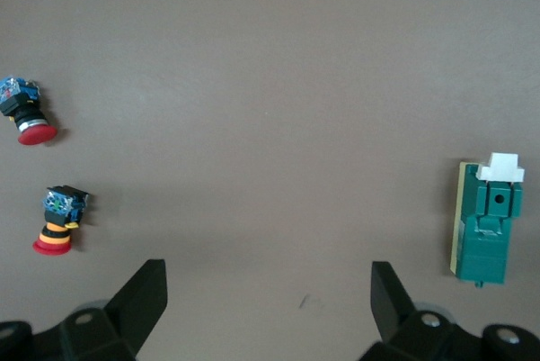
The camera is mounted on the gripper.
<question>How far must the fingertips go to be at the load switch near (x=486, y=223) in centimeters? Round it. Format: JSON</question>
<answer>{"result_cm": 27}</answer>
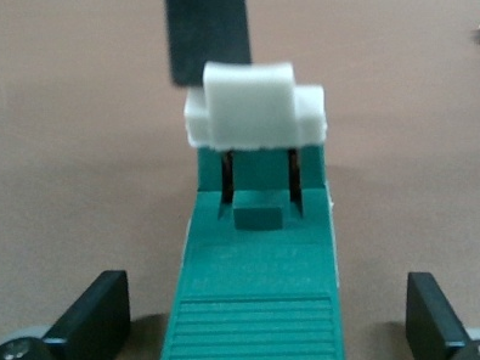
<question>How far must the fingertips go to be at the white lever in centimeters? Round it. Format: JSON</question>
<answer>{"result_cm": 7}</answer>
